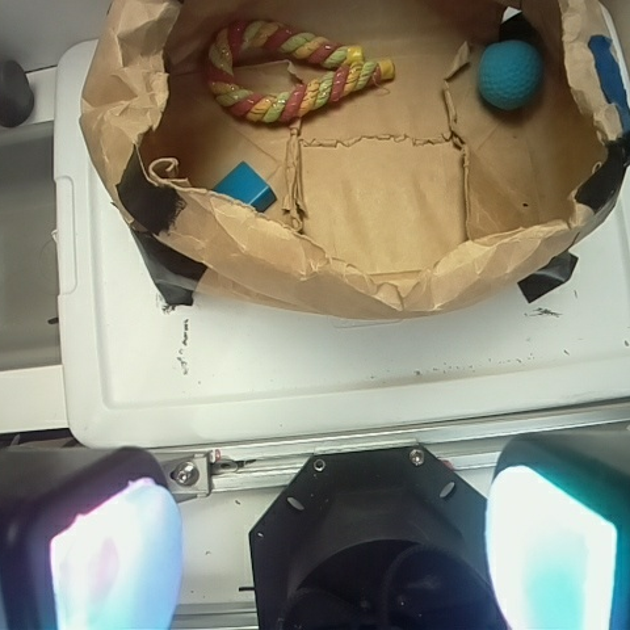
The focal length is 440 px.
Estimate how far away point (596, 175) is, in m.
0.165
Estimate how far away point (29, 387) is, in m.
0.299
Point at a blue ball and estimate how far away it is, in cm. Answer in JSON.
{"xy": [512, 64], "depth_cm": 25.6}
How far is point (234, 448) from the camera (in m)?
0.282
